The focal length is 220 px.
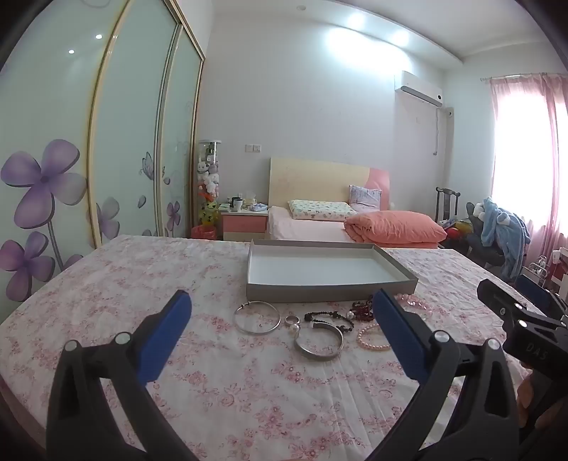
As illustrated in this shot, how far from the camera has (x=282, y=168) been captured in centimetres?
231.4

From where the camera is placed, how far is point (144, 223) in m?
1.310

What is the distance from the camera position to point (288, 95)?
2133mm

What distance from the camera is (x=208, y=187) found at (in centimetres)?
214.1

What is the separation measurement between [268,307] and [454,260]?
2.072 feet

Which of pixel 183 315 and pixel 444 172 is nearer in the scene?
pixel 183 315

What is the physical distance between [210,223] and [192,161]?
0.733 m

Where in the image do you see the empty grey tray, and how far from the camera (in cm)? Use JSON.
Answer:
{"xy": [319, 294], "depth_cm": 34.0}

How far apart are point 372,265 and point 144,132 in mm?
1519

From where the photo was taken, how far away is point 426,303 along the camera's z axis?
33.5 cm

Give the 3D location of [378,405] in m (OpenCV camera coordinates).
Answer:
(0.099, 0.181, 0.156)

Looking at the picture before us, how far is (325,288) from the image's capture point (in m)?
0.337

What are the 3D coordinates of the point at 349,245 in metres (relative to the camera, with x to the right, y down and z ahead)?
(0.173, 0.036, 0.549)

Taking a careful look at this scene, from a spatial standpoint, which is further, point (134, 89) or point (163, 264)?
point (134, 89)

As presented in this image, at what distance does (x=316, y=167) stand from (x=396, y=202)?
124.4 cm

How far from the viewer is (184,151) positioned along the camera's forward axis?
6.337ft

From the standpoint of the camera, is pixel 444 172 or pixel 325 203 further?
pixel 444 172

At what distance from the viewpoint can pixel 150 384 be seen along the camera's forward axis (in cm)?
15.5
